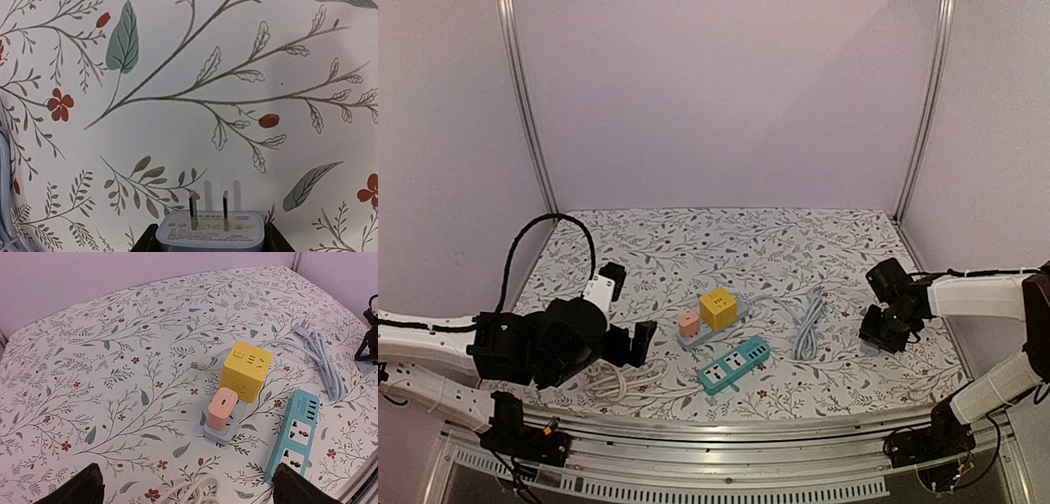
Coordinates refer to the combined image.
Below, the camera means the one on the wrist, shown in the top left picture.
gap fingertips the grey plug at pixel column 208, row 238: 15 millimeters
